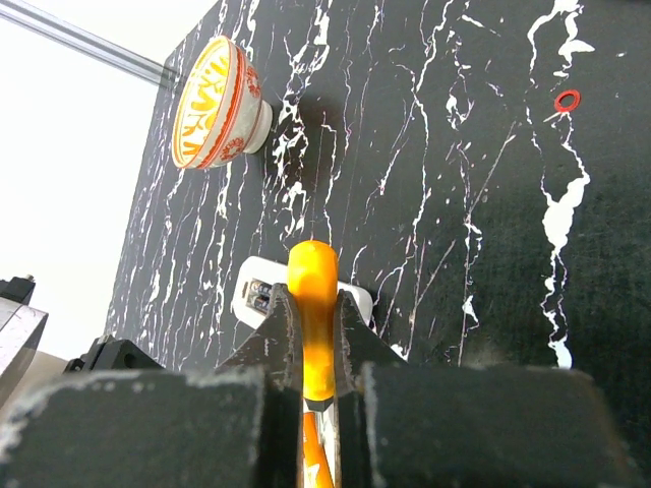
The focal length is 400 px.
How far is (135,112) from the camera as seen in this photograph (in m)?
0.745

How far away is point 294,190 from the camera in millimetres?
303

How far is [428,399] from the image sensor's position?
0.034 meters

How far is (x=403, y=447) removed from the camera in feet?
0.104

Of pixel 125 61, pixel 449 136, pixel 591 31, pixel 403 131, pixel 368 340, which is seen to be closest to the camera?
pixel 368 340

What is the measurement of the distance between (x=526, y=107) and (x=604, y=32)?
3.6 centimetres

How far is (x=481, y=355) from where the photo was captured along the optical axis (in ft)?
0.542

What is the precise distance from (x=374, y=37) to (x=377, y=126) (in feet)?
0.227

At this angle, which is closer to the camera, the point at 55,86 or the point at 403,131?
the point at 403,131

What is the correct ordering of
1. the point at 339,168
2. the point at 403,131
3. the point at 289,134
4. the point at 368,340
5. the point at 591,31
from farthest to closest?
the point at 289,134
the point at 339,168
the point at 403,131
the point at 591,31
the point at 368,340

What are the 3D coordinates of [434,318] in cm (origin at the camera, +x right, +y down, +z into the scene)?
(4.9, 3.3, 18.6)

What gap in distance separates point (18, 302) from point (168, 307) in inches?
12.38

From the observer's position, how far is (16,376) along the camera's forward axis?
0.163m

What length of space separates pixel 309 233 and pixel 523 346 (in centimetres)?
15.9

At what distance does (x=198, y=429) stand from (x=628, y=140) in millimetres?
167

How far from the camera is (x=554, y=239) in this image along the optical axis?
152 mm

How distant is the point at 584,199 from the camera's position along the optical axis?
14.7 cm

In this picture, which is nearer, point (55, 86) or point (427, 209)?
point (427, 209)

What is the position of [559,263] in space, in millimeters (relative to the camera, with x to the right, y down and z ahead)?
(87, 6, 149)

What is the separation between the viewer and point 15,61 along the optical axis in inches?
25.03

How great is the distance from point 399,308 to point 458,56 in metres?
0.135

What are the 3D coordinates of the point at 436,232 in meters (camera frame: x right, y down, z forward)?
(0.052, -0.008, 0.195)

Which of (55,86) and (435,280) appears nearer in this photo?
(435,280)
